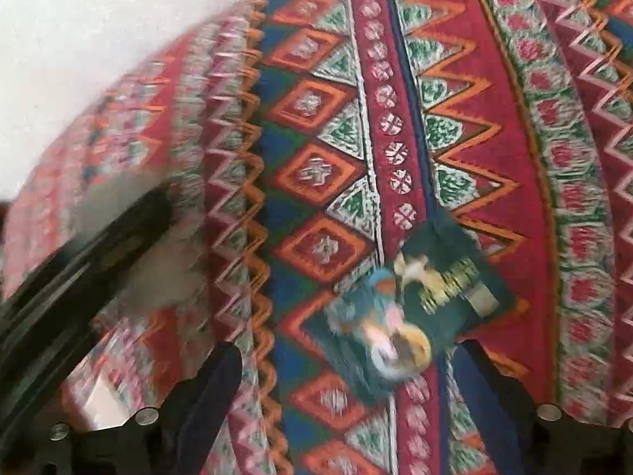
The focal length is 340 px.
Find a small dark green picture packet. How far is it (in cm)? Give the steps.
Position in the image: (412, 302)
Edges: (374, 267), (443, 354)
Size in pixels = sqrt((443 - 374)^2 + (354 - 267)^2) = 111 px
True size ≈ 5.5 cm
Depth = focal length * true size / size in pixels = 340 * 5.5 / 111 = 16.8 cm
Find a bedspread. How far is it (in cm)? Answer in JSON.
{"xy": [605, 191], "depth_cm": 13.9}
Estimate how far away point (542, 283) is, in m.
0.148
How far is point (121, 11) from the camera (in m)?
0.207
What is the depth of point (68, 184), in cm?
29.1
